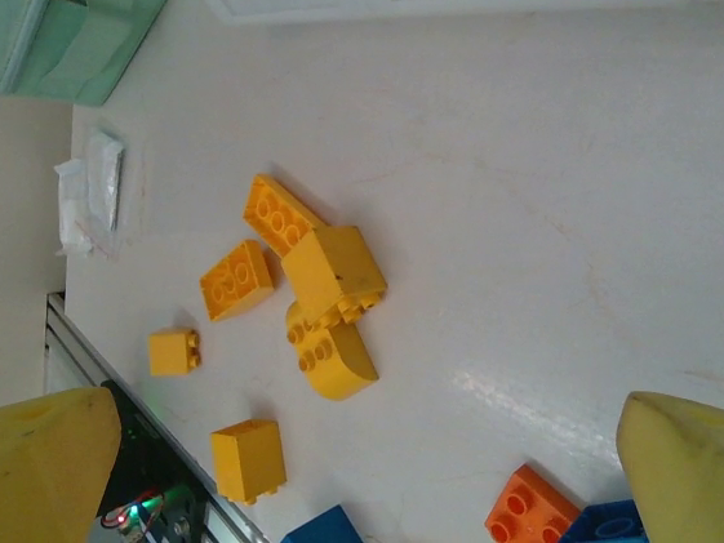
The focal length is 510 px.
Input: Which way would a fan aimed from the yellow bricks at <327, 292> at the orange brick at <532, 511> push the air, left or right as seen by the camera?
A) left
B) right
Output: B
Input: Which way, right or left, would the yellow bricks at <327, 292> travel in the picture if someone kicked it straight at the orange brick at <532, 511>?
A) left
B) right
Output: B
